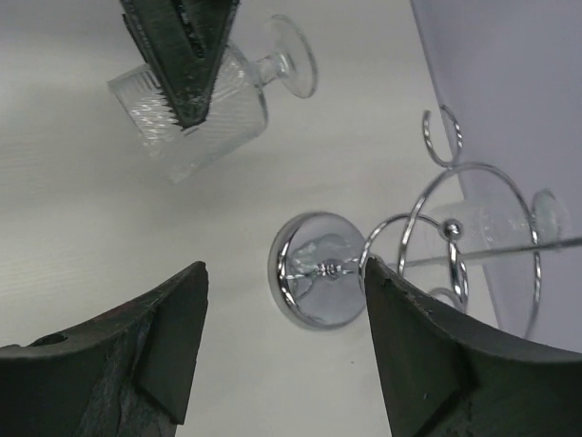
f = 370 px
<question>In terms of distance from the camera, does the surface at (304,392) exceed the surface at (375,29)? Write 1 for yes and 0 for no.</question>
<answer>0</answer>
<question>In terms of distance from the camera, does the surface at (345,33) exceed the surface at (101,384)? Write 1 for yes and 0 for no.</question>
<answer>1</answer>
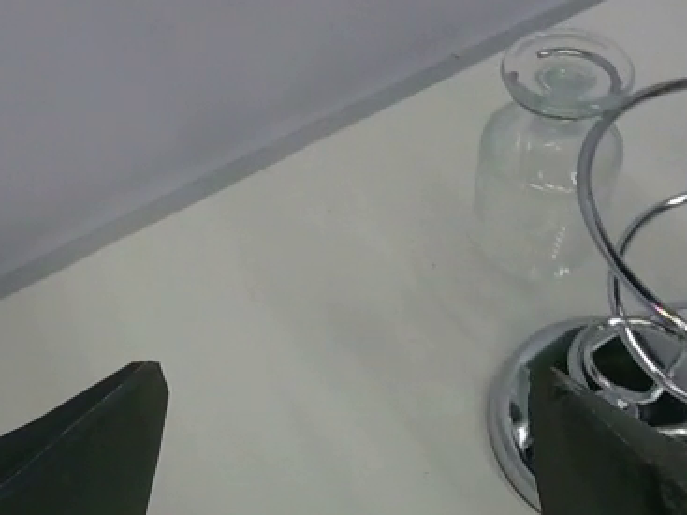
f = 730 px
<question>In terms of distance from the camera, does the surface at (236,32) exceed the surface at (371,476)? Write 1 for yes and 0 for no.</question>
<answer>1</answer>
